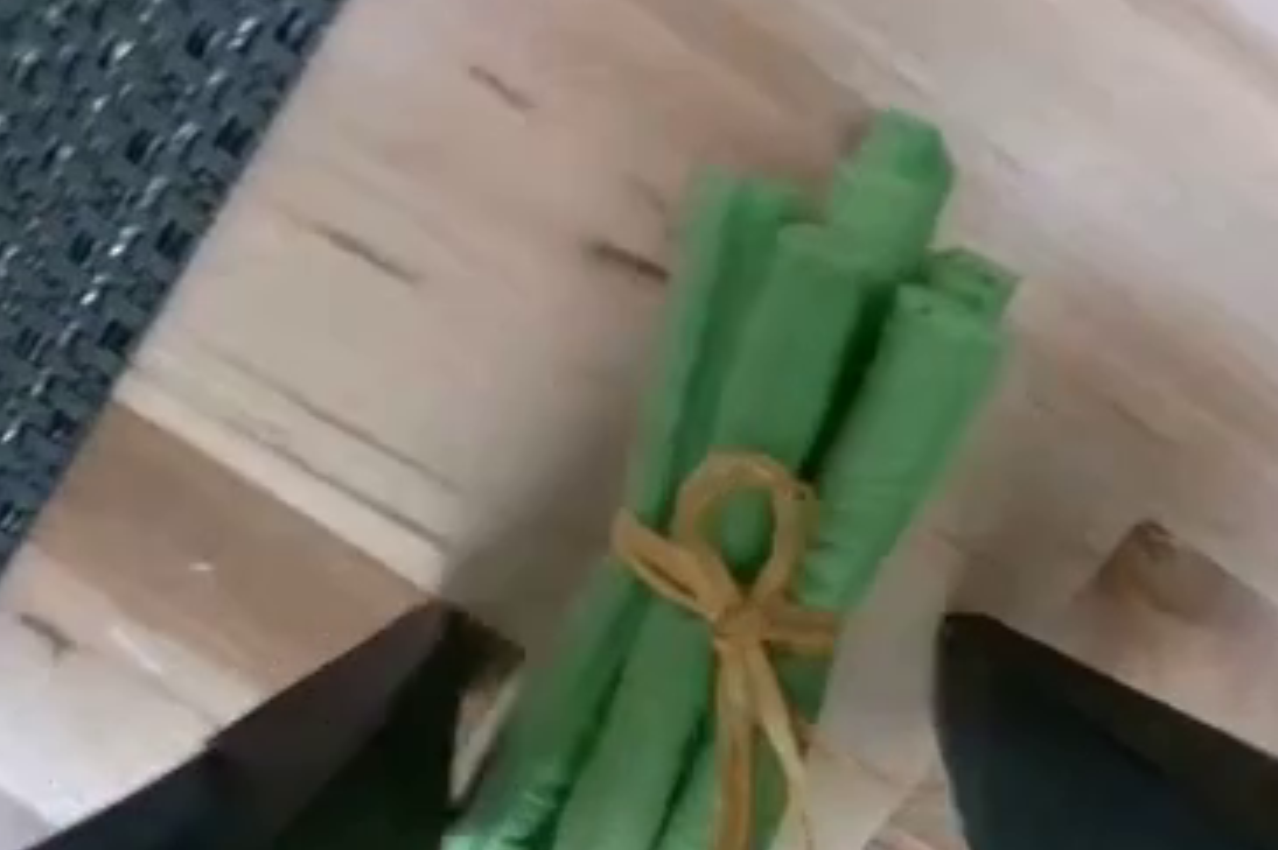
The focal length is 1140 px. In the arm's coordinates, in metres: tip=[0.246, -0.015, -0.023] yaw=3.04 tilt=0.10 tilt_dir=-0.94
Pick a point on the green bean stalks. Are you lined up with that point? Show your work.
Green bean stalks: pixel (695, 718)
Spot straight below the gripper: (721, 665)
Error right in the picture ≈ -0.003 m
Error up in the picture ≈ 0.000 m
Picture right, in the arm's axes = (cos(yaw), sin(yaw)) = (cos(3.04), sin(3.04)) = (-0.995, 0.101)
Picture up, in the arm's axes = (-sin(yaw), cos(yaw)) = (-0.101, -0.995)
Move = error right * picture right + error up * picture up = -0.003 * (-0.995, 0.101) + 0.000 * (-0.101, -0.995) = (0.003, 0.000) m
New position = tip + move = (0.246, -0.015) + (0.003, 0.000) = (0.249, -0.015) m
Distance to move = sqrt(0.003^2 + 0.000^2) = 0.003 m
Lined up (within 0.02 m)? 0.003 < 0.02, so yes
